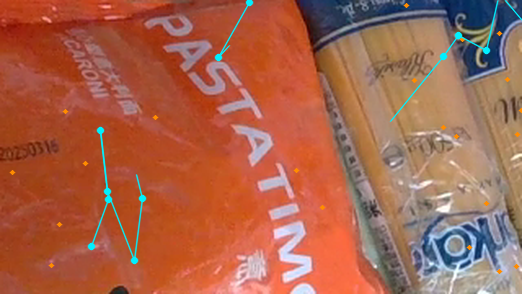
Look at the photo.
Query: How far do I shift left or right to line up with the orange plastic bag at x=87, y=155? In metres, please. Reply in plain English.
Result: Taken left-right from the claw, the orange plastic bag at x=87, y=155 is located 0.057 meters left.
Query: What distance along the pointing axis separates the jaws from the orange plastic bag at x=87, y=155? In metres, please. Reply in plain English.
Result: Ignoring sideways offset, the orange plastic bag at x=87, y=155 is ahead of the fingertips along the gripper's pointing direction by 0.079 meters.
